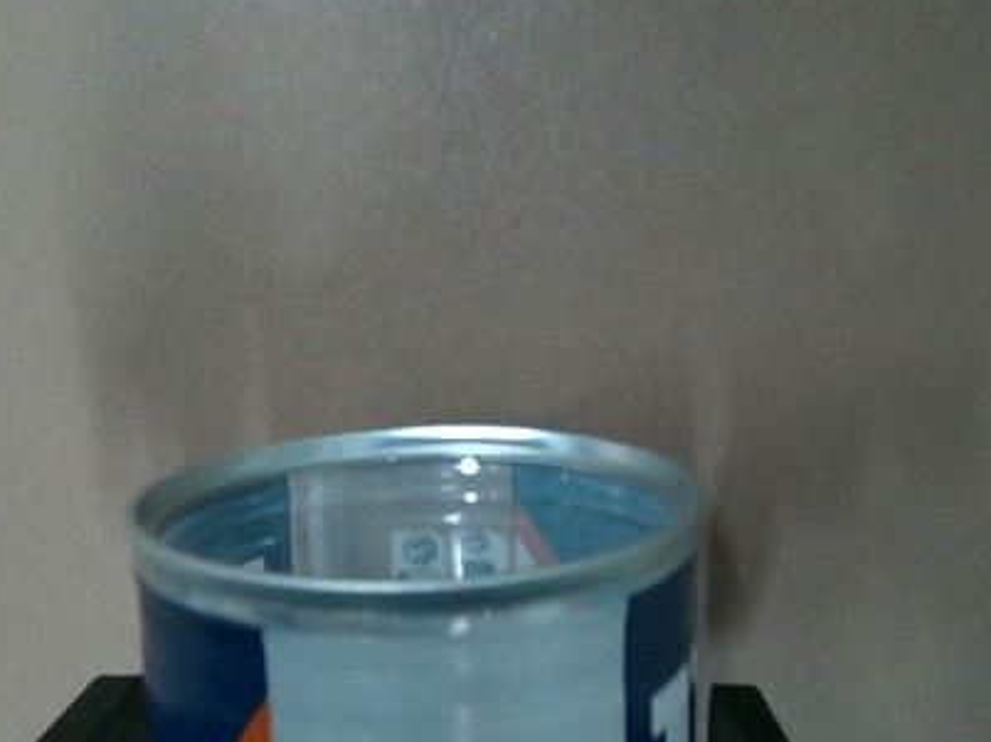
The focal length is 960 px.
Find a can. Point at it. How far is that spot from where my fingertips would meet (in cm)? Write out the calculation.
Where the fingertips would meet: pixel (427, 738), depth ≈ 16.4 cm
Can: pixel (417, 637), depth ≈ 9.3 cm
Ahead = object depth - fingertip depth = 9.3 - 16.4 = -7.1 cm
Right of the fingertips ≈ 0.3 cm
Down from the fingertips ≈ -3.7 cm
Straight-line distance = √(ahead² + right² + down²) = √((-7.1)² + 0.3² + (-3.7)²) = 8.0 cm
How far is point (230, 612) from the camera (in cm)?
9.6
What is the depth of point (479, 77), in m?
0.154
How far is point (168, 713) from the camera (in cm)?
10.6
